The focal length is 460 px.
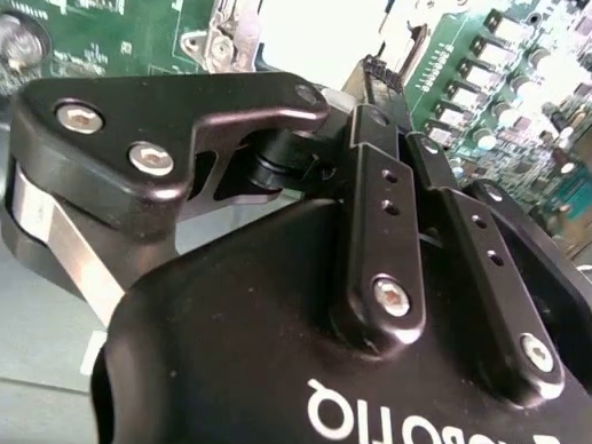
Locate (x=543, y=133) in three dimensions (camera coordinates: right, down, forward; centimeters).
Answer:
(11.8, -4.3, 21.3)

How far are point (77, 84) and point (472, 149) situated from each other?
0.189 metres

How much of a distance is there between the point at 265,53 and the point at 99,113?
0.405 feet

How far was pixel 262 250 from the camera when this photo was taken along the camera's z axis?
0.228ft

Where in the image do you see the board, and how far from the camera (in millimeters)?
[117, 1], 182 millimeters

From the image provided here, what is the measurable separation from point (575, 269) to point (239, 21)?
0.480ft

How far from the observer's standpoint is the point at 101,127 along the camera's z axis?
7.3 centimetres

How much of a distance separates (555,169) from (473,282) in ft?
0.616

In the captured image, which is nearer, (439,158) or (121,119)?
(121,119)

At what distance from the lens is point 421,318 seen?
63 millimetres

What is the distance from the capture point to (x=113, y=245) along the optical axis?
0.071 meters

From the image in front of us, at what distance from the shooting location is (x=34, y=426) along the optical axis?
0.133m

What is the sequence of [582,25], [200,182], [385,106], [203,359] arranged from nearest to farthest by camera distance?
[203,359] → [200,182] → [385,106] → [582,25]

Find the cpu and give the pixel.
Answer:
(316, 18)

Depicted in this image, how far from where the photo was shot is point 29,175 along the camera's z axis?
7.3 centimetres

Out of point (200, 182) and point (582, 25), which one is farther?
point (582, 25)

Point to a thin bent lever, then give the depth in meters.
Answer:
(413, 50), 0.186 meters

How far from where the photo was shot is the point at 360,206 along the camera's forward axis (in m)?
0.078

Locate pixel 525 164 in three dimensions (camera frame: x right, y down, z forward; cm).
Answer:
(11.6, -2.9, 22.5)

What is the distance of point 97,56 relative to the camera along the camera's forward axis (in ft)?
0.649
